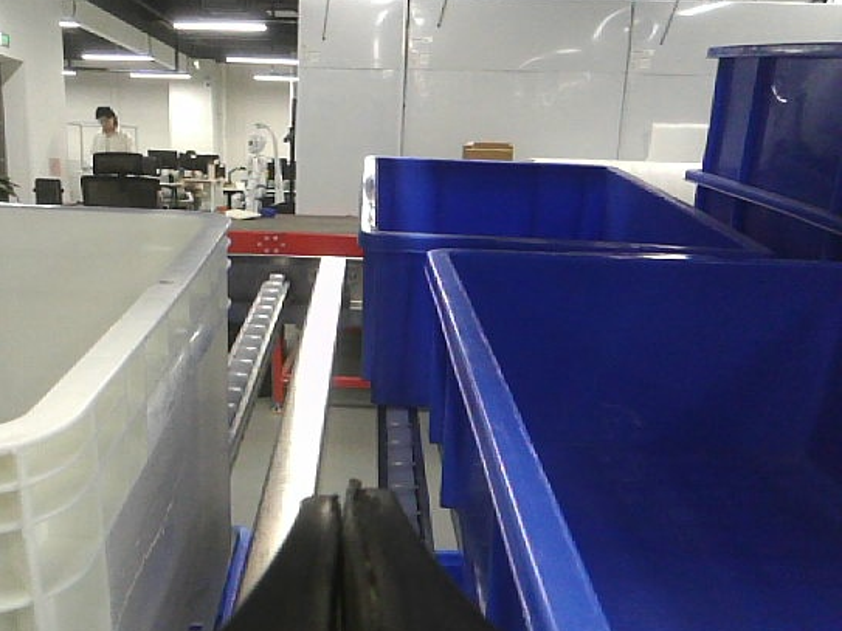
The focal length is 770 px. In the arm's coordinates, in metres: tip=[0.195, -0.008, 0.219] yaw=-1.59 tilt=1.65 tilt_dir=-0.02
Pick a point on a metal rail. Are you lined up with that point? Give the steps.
Metal rail: pixel (292, 476)
Going straight down, the gripper lands at: (345, 531)
Offset right in the image ≈ -0.017 m
Offset up in the image ≈ 0.384 m
Image right, in the arm's axes = (cos(yaw), sin(yaw)) = (cos(-1.59), sin(-1.59)) = (-0.019, -1.000)
Image up, in the arm's axes = (-sin(yaw), cos(yaw)) = (1.000, -0.019)
Move = offset right · image right + offset up · image up = -0.017 · (-0.019, -1.000) + 0.384 · (1.000, -0.019) = (0.384, 0.010) m
Target = tip + move = (0.195, -0.008) + (0.384, 0.010) = (0.579, 0.002) m
Distance to move = √(0.384² + 0.010²) = 0.384 m
Lined up (within 0.02 m)? 0.384 ≥ 0.02, so no
